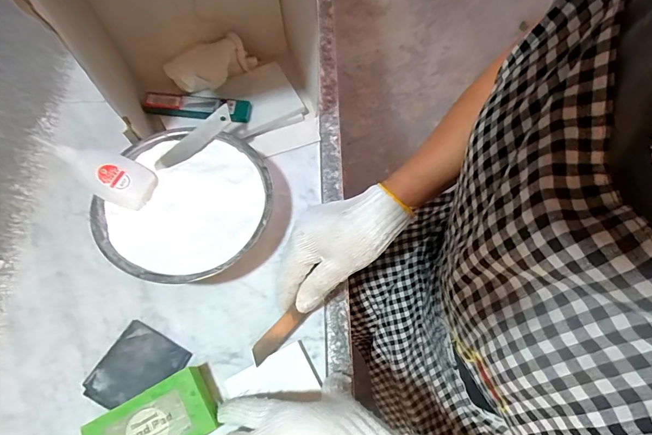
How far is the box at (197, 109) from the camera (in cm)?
43.8
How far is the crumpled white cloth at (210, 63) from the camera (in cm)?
44.6
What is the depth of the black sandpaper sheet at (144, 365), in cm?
36.3
